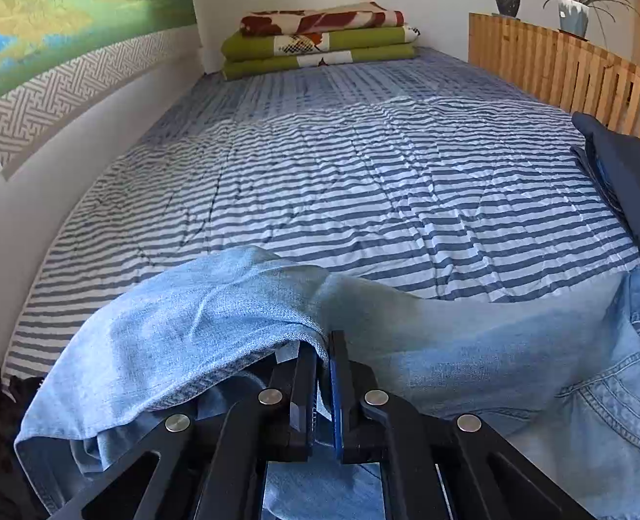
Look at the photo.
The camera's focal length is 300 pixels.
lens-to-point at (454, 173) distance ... 44.3 centimeters
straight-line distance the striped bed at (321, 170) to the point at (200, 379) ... 43.6 centimeters
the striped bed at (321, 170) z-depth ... 49.3 centimeters
